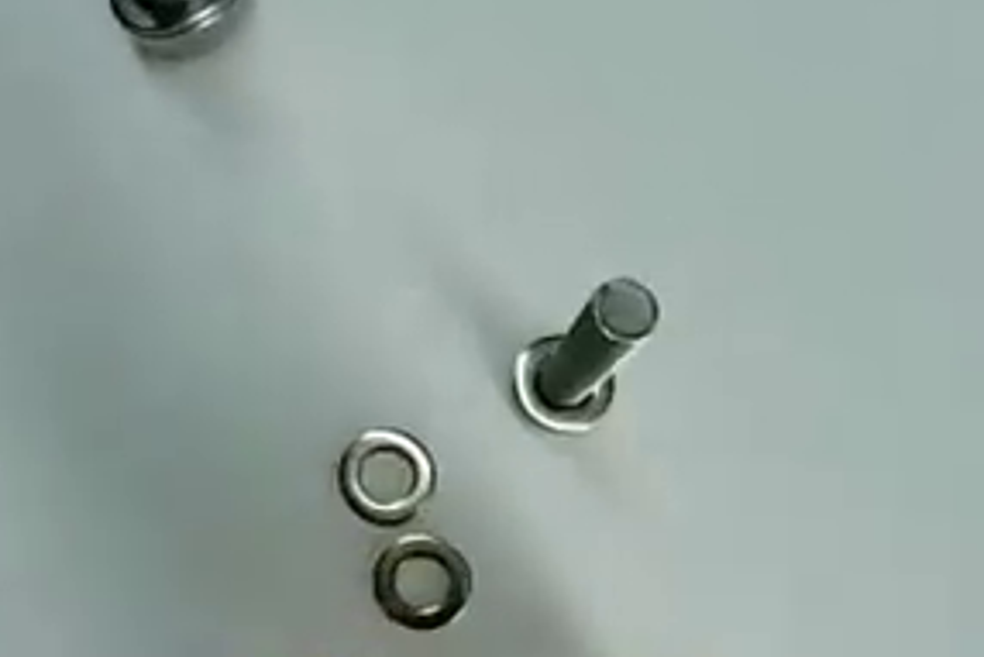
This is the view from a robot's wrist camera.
> Could a parallel gripper set to 2 inches close around the small silver metal washer @ (380, 510)?
Options: No | Yes
Yes
> Guess how far the small silver metal washer @ (380, 510) is from the lens.
Options: 5.7 inches | 11.7 inches
5.7 inches
